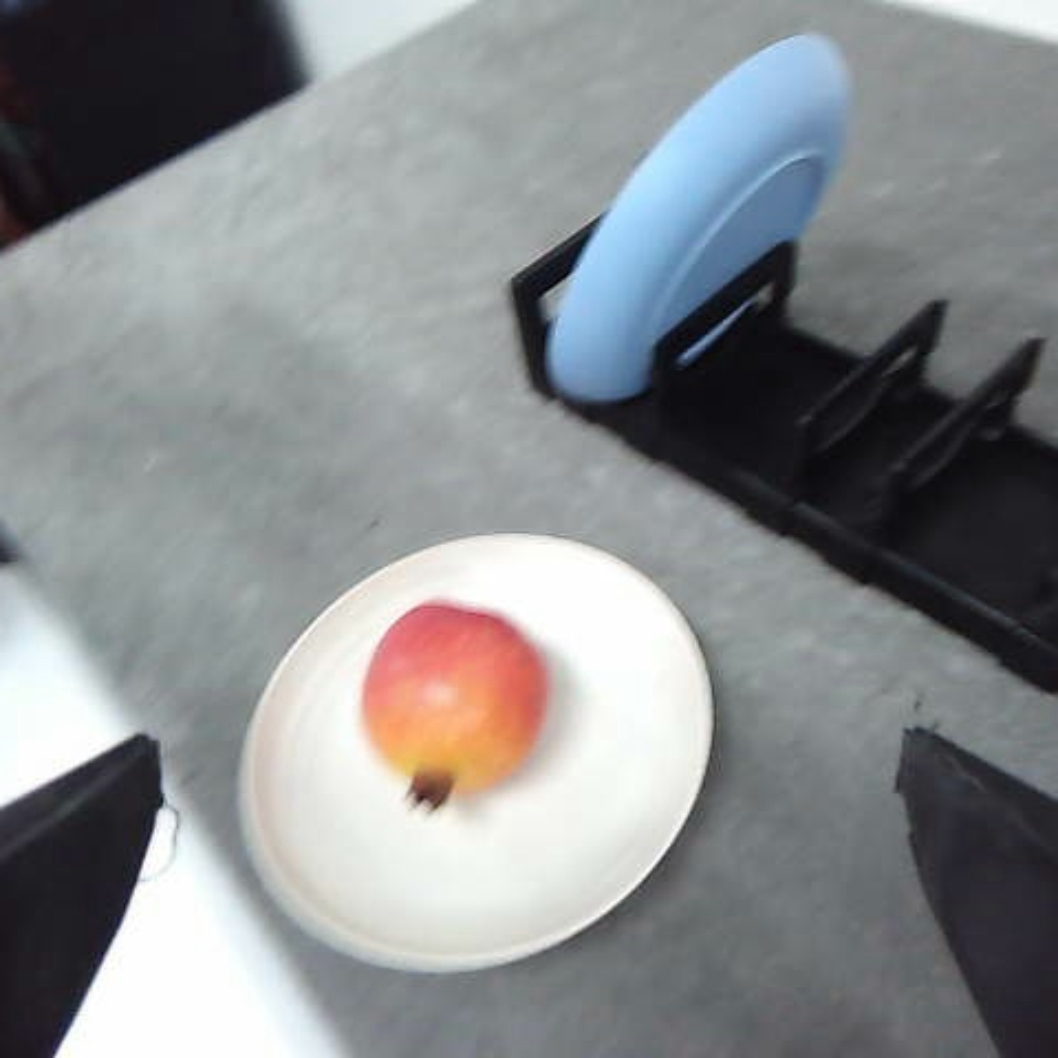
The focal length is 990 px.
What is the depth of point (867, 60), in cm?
77.5
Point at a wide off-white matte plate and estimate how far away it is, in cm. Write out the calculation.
Position in the image: (622, 796)
Edge pixels: (302, 927), (649, 579)
Size in pixels = sqrt((649 - 302)^2 + (927 - 579)^2) = 491 px
Actual size ≈ 20.8 cm
Depth = focal length * actual size / size in pixels = 990 * 20.8 / 491 = 41.9 cm
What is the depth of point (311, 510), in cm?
56.2
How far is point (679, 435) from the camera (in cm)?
51.7
